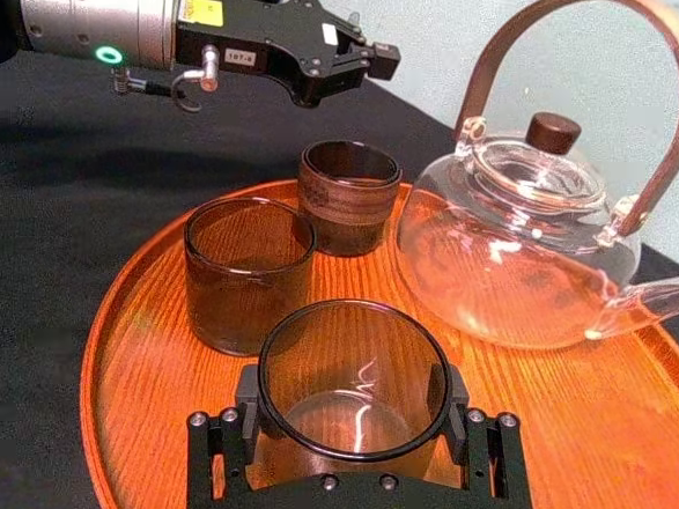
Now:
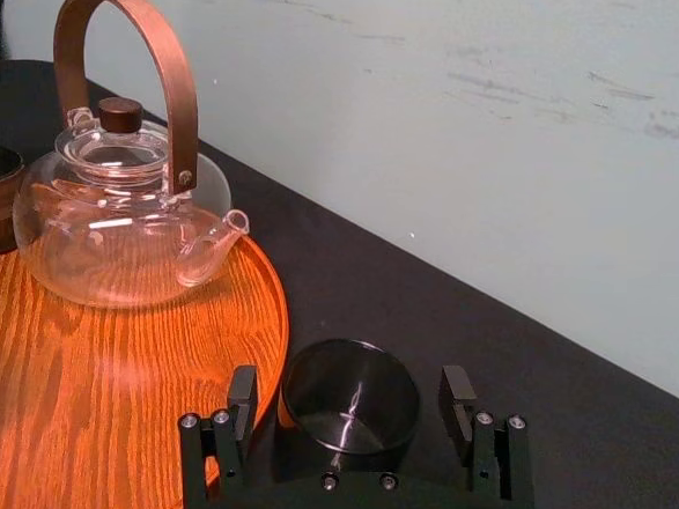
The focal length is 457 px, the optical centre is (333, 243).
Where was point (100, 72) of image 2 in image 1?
hidden
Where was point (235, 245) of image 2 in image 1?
hidden
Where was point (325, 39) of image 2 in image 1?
out of view
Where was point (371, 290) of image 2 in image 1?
out of view
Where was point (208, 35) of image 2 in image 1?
[536, 40]
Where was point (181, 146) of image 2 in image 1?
[662, 183]
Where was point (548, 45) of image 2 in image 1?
out of view
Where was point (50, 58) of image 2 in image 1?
hidden
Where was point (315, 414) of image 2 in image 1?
out of view
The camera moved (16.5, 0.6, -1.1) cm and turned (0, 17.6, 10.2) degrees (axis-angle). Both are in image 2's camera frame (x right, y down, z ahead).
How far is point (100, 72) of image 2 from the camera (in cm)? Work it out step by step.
In image 1: hidden, so can't triangulate
Estimated depth ≈ 70.8 cm
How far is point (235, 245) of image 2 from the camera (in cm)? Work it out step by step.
In image 1: hidden, so can't triangulate
Estimated depth ≈ 38.7 cm
